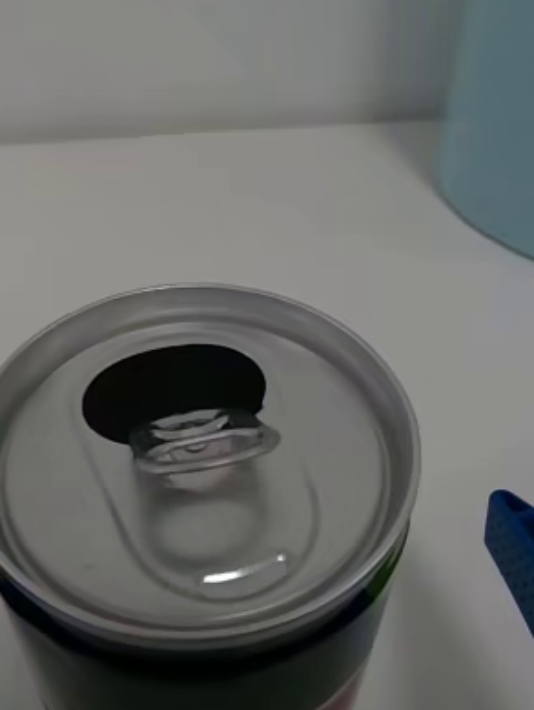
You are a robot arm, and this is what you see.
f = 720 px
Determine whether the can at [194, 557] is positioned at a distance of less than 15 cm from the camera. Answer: yes
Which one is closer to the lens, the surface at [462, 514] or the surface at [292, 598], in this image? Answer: surface at [292, 598]
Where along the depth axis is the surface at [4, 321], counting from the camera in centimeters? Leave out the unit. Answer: 25.5
